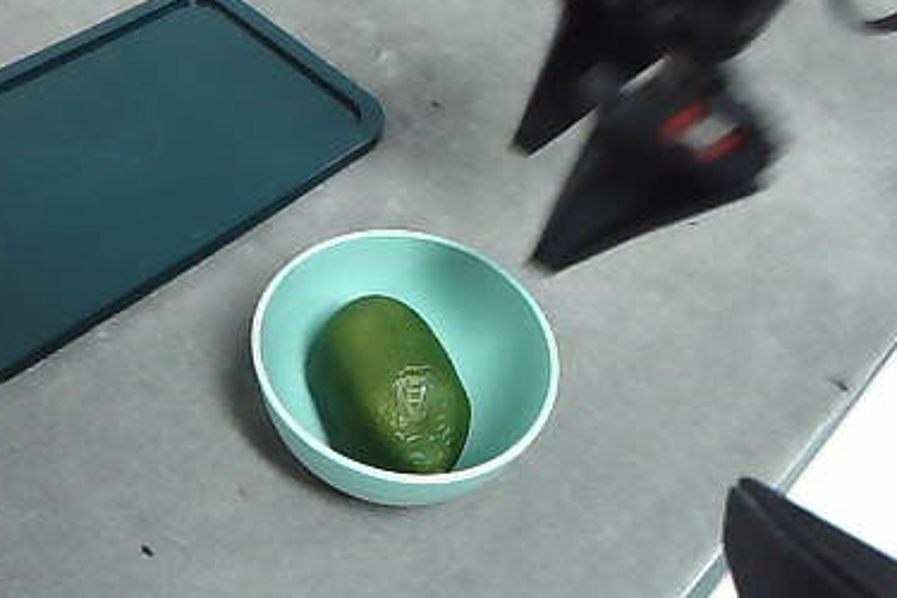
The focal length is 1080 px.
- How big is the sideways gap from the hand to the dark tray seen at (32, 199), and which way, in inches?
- left by 5.6 inches
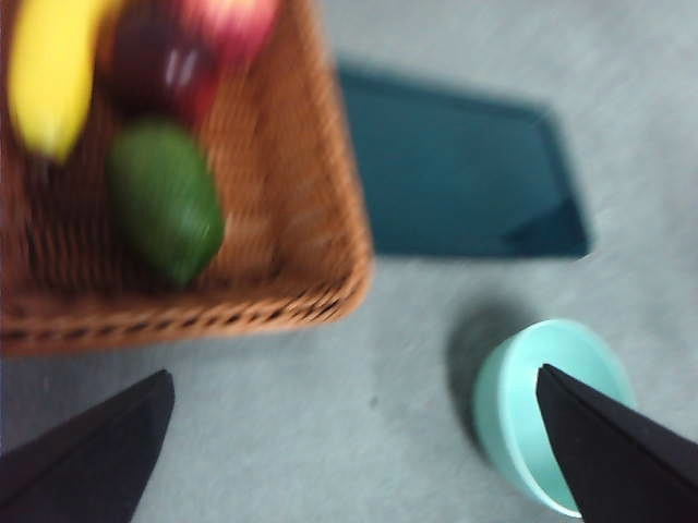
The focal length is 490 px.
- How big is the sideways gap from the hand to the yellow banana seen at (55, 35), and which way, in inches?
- left by 6.1 inches
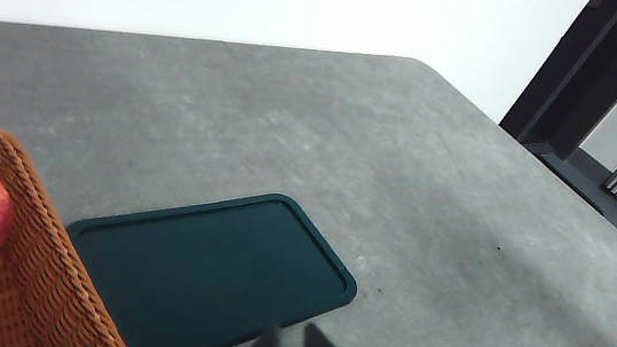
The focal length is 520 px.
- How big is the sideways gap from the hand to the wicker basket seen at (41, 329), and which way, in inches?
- left by 7.2 inches
